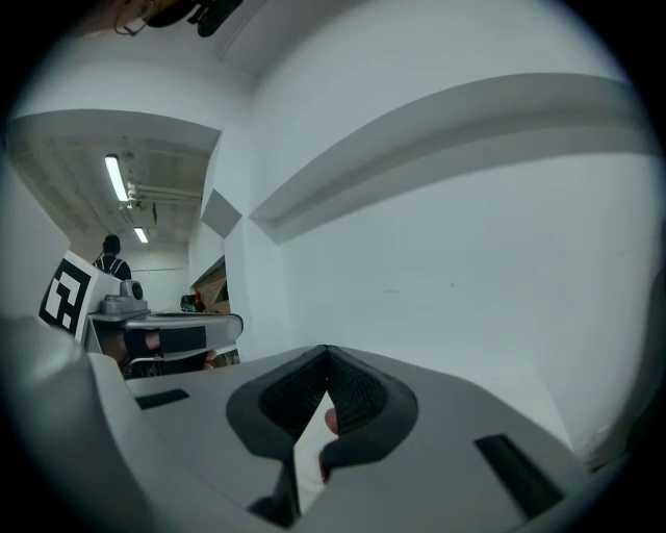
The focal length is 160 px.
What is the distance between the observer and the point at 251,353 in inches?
29.29

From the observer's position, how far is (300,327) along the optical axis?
0.751 metres

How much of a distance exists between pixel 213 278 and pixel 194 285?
2.330 m

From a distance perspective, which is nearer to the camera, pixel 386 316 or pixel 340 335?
pixel 386 316

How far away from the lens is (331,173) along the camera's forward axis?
0.523 metres

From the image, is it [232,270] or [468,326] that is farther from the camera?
[232,270]

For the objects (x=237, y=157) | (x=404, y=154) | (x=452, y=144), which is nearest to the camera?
(x=452, y=144)

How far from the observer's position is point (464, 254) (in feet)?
1.095

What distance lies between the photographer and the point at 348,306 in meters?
0.568

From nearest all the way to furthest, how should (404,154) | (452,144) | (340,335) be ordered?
(452,144)
(404,154)
(340,335)

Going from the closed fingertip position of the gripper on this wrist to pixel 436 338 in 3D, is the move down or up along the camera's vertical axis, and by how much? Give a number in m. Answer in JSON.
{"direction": "down", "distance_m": 0.153}

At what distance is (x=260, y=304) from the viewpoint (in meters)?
0.731

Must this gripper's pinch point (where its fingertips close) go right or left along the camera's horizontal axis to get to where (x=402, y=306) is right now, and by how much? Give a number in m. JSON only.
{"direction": "right", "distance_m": 0.218}

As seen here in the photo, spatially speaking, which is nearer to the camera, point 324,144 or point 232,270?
point 324,144

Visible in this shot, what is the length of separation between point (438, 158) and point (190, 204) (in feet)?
11.869

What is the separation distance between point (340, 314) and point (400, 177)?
522 mm

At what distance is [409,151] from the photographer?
397mm

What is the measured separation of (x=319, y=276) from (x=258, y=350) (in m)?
0.486

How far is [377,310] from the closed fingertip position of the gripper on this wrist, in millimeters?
430

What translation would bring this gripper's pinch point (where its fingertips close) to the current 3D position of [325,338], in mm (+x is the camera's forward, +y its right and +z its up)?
(542, -24, -261)

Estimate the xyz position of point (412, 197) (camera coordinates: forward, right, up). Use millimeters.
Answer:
(410, 235, 203)

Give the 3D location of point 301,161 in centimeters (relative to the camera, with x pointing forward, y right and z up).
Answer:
(47.0, -10.5, 35.5)

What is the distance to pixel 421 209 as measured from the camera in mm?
396

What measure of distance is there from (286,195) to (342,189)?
0.240 m

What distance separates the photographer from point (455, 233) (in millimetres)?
346

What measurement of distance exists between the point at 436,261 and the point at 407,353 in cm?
29.4

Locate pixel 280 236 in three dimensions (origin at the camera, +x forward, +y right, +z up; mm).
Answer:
(825, -283, 163)
